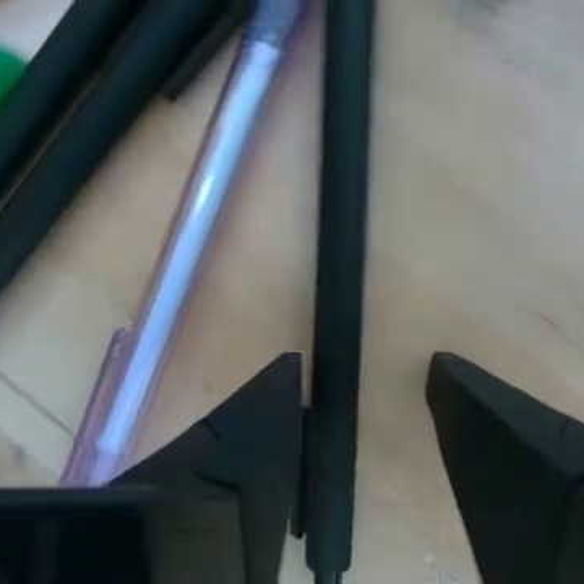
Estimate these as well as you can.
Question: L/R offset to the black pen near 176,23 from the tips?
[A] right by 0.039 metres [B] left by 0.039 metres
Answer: [B] left by 0.039 metres

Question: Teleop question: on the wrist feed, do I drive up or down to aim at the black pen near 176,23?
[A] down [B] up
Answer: [B] up

